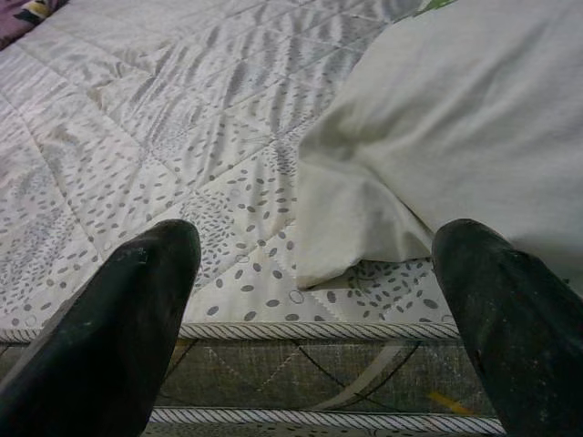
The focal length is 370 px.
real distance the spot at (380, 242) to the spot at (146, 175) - 255mm
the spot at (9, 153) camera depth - 475mm
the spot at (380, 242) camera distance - 234mm
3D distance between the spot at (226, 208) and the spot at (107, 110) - 302mm
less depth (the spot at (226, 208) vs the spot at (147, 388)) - the spot at (147, 388)
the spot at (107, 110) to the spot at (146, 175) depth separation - 127mm
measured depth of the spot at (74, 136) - 471mm
